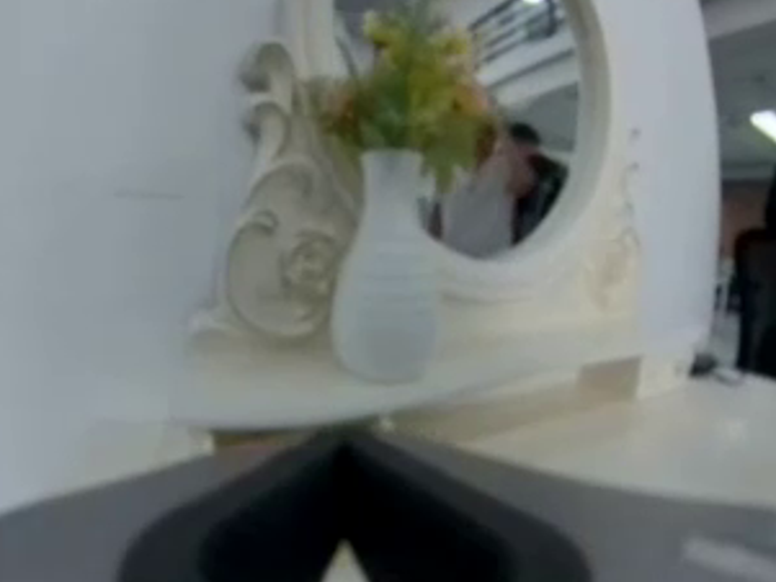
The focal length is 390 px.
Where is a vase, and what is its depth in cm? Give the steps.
Location: (388, 305)
Edges: (344, 266), (434, 266)
Apparent span = 434 - 344 = 90 px
True span ≈ 7.6 cm
Distance from the camera = focal length × true span / apparent span = 390 × 7.6 / 90 = 32.9 cm
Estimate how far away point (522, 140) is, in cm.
53.4
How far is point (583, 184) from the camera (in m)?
0.534
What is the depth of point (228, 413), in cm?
25.8
